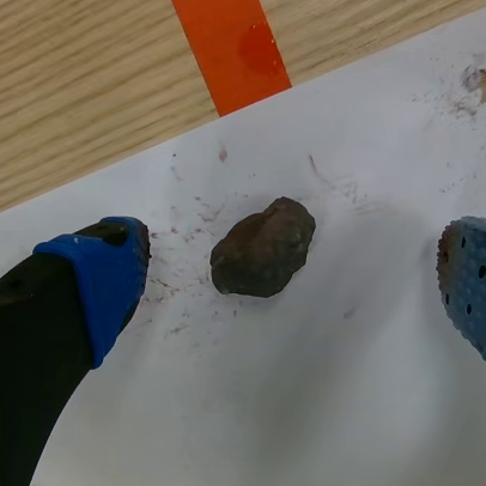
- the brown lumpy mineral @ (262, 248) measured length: 30 mm.
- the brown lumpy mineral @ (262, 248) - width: 19 mm.
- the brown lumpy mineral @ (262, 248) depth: 110 mm.
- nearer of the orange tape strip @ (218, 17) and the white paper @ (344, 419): The orange tape strip.
